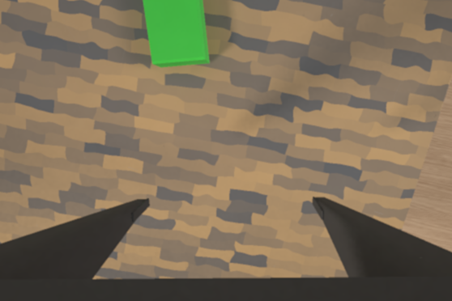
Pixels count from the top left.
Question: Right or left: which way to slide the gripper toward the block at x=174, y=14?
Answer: Going by the photo, left.

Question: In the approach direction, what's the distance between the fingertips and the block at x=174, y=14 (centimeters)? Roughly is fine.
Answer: 3 centimeters.

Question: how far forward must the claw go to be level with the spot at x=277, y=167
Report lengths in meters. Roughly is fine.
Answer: 0.05 meters more.

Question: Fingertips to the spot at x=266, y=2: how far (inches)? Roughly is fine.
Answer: The fingertips are 5 inches from the spot at x=266, y=2.

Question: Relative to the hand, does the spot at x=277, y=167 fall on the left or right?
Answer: The answer is right.

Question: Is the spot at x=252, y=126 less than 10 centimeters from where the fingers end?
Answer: yes

